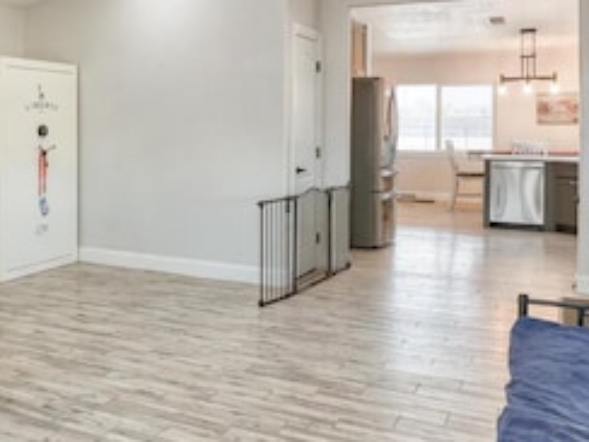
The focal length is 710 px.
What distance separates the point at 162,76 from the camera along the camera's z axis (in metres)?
6.71

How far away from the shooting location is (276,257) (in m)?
6.41

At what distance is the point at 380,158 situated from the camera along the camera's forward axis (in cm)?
827

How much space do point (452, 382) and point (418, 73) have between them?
971 centimetres

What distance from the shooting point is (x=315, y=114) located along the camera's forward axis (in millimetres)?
7050

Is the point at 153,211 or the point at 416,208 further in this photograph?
the point at 416,208

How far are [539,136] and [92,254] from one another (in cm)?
826

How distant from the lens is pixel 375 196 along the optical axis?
8261mm

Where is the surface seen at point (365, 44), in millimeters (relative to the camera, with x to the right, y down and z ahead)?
(869, -2238, 8861)

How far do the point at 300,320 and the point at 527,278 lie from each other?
263cm

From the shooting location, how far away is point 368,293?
6155 millimetres

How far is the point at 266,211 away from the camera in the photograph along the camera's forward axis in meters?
6.28

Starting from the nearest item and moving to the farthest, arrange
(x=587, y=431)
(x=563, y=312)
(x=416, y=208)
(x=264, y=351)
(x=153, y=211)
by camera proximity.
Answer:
(x=587, y=431)
(x=264, y=351)
(x=563, y=312)
(x=153, y=211)
(x=416, y=208)

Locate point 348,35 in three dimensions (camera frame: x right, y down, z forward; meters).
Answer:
(0.53, -1.89, 7.07)

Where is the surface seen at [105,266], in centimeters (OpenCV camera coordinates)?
(-192, 44, 705)

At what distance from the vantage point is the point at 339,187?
23.5 feet

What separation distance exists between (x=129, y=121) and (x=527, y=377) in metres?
5.45

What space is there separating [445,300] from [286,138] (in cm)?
190

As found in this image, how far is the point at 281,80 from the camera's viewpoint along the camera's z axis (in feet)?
20.5

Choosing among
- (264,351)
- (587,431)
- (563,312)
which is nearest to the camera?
(587,431)

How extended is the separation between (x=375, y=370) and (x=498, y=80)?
9.38m

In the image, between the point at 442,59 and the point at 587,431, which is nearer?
the point at 587,431

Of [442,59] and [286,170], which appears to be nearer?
[286,170]
